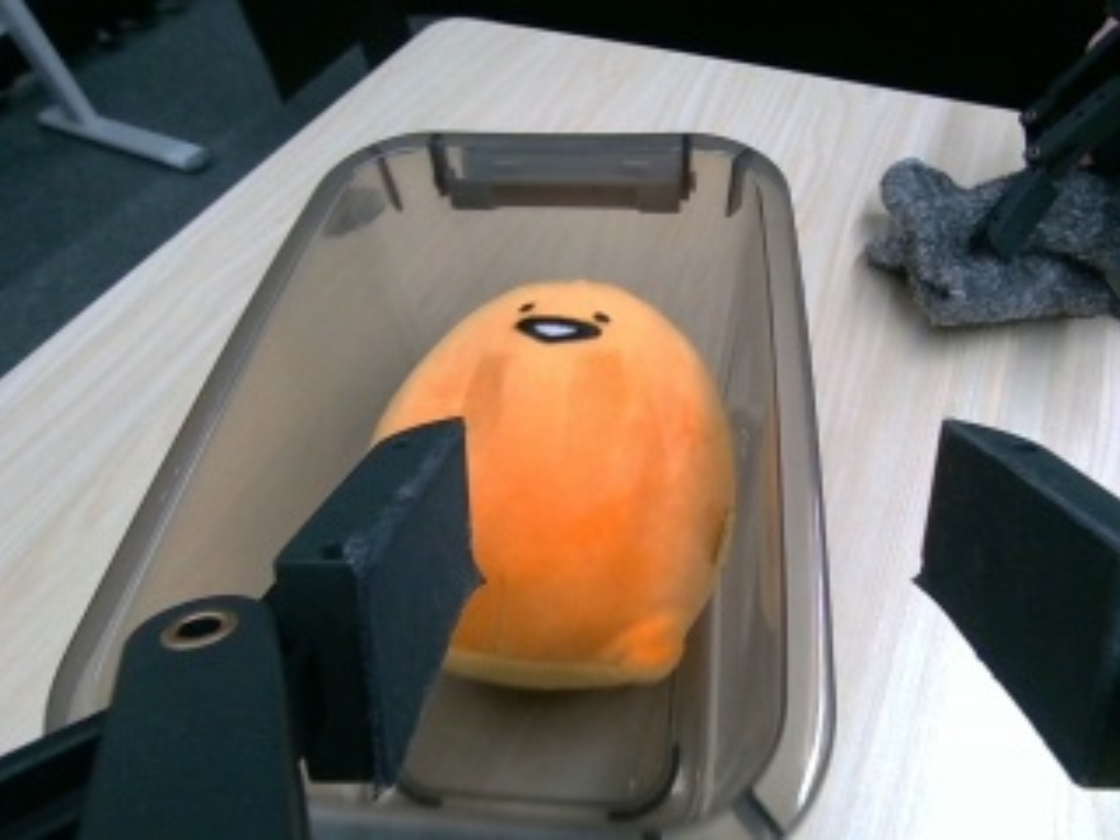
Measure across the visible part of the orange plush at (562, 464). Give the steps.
True span ≈ 13.6 cm
Opposite edges: (507, 291), (632, 684)
Apparent span = sqrt((632 - 507)^2 + (684 - 291)^2) = 412 px
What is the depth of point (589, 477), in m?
0.221
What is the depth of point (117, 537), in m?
0.331
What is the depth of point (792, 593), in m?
0.164
